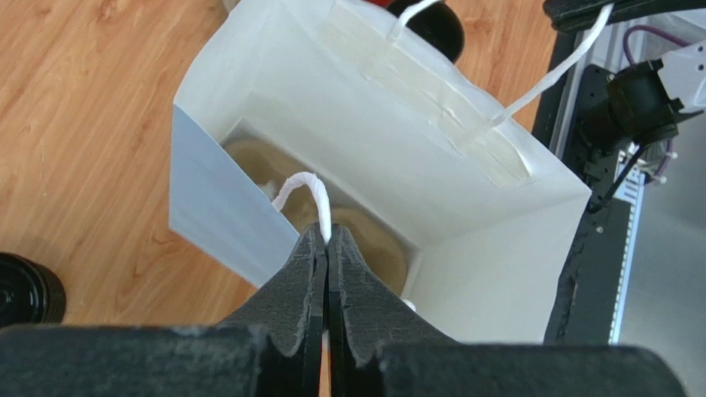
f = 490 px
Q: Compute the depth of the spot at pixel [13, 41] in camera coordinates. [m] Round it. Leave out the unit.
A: 0.54
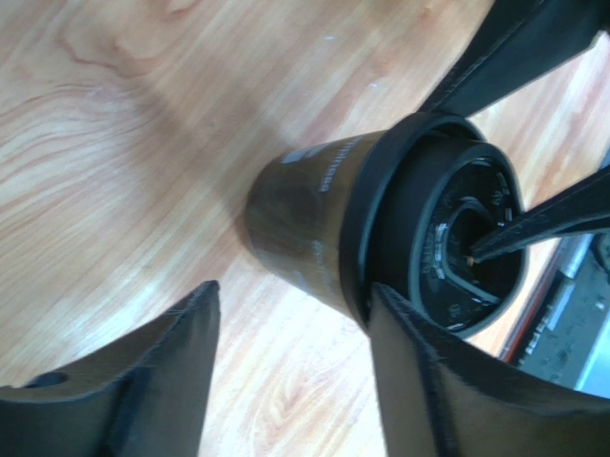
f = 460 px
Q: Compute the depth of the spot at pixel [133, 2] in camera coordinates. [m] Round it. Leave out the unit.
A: 0.19
